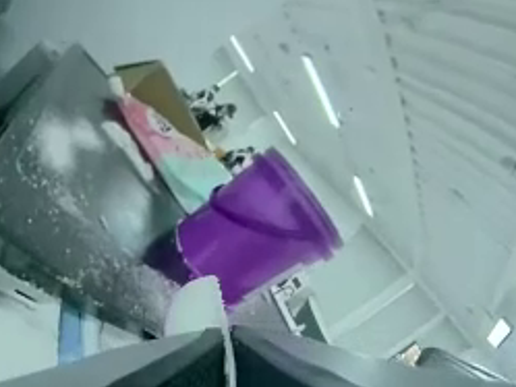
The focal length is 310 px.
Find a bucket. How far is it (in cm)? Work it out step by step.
Location: (262, 224)
Opposite edges: (218, 189), (280, 274)
Span in pixels = √((280 - 218)² + (274 - 189)²) = 105 px
True span ≈ 12.4 cm
Depth = focal length × true span / span in pixels = 310 × 12.4 / 105 = 36.6 cm
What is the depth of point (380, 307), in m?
5.090
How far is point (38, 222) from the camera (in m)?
0.183
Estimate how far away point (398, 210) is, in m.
4.446
